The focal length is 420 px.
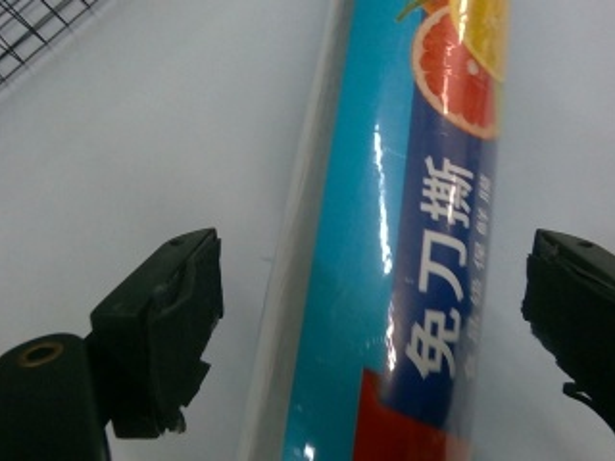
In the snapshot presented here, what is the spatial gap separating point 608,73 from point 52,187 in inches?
8.97

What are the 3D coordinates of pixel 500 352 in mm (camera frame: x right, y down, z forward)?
(65, 41, 135)

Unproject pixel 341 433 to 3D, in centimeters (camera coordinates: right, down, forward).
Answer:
(0.7, 4.4, 9.1)

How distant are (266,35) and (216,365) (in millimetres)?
137

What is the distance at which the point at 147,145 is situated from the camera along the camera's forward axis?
0.589 feet

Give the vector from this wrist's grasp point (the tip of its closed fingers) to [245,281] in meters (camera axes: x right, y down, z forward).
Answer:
(-0.040, 0.013, 0.046)

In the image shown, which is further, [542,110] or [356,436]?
[542,110]

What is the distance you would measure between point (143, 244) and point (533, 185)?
0.150 meters

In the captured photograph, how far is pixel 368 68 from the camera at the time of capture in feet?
0.360

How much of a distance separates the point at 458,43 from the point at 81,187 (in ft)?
0.510

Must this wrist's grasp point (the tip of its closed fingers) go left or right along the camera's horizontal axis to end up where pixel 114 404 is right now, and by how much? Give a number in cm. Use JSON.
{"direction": "left", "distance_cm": 4.7}

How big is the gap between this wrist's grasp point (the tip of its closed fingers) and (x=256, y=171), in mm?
73

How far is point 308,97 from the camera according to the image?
0.170m

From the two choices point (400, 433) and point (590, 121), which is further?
point (590, 121)

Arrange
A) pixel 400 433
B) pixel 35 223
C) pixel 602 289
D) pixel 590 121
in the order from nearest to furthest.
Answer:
pixel 602 289 → pixel 400 433 → pixel 590 121 → pixel 35 223

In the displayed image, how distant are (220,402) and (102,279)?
67 mm

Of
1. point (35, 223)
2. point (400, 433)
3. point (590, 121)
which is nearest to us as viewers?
point (400, 433)

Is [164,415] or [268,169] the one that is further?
[268,169]

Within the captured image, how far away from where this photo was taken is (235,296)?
0.515ft

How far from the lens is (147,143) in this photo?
7.07 inches

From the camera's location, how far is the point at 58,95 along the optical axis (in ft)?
0.635

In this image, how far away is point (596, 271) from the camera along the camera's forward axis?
0.071 metres

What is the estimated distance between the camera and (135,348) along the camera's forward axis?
0.215ft

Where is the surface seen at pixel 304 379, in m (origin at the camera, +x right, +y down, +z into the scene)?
(0.000, 0.034, 0.097)

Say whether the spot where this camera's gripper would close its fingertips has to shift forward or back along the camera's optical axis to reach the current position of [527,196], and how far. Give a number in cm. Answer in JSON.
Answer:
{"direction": "forward", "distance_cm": 3.4}

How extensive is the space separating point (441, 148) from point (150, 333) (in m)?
0.076

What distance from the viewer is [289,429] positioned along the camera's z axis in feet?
0.313
